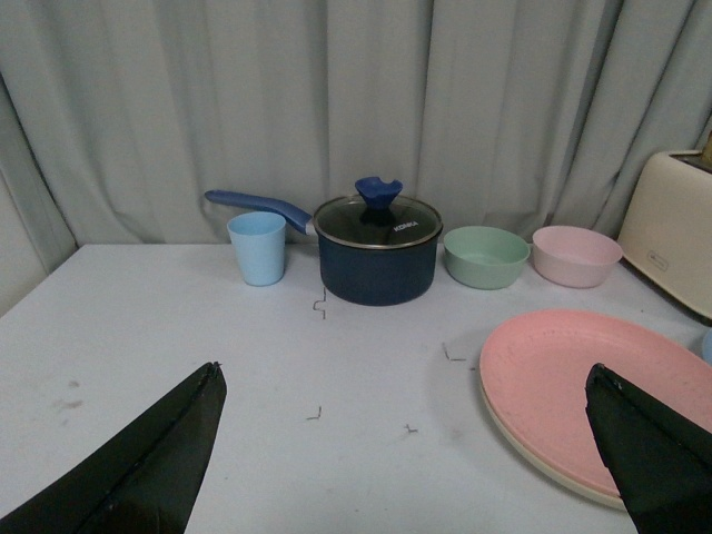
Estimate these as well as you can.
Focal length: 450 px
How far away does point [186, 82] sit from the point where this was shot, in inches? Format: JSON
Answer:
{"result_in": 22.0}
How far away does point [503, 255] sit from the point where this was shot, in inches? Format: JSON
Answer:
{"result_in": 25.7}
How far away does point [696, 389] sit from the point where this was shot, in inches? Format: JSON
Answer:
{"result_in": 16.5}
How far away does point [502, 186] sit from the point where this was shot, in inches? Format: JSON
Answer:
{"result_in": 25.9}
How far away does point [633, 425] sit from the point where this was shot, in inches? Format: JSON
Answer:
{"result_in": 3.3}
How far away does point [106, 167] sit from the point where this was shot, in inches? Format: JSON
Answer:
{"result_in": 24.5}
